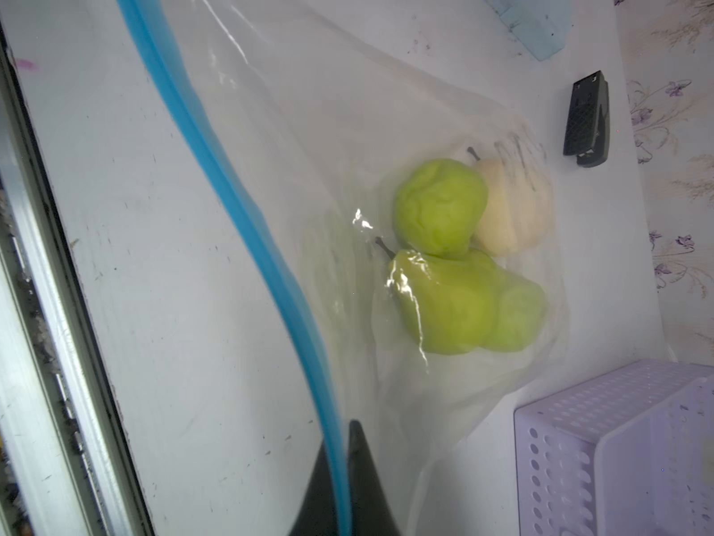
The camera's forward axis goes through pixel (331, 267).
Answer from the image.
Q1. Roughly where is the pear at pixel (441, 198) relative to the camera, in mm? Use x forward, y left, z up for the axes and give x, y, z.
A1. (224, -77, 47)

